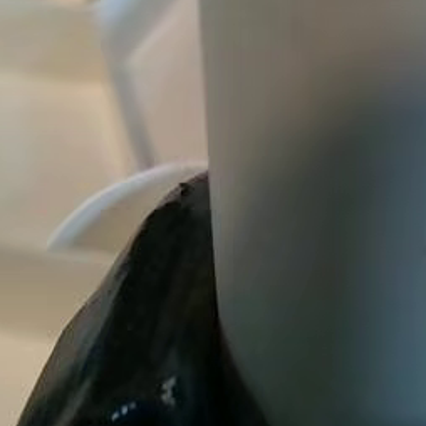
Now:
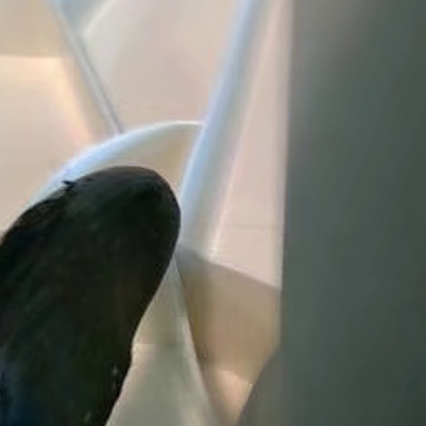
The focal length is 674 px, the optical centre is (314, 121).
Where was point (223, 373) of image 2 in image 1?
hidden
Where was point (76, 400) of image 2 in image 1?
on the gripper
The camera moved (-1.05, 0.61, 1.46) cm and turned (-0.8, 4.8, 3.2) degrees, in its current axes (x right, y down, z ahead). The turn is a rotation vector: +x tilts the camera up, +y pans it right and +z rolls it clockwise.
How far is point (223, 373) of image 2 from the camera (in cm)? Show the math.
Match in image 1: hidden, so can't triangulate
Depth by eye ≈ 10.2 cm
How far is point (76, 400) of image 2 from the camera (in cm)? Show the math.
Match in image 1: it moves with the camera, so can't triangulate
Depth by eye ≈ 6.5 cm
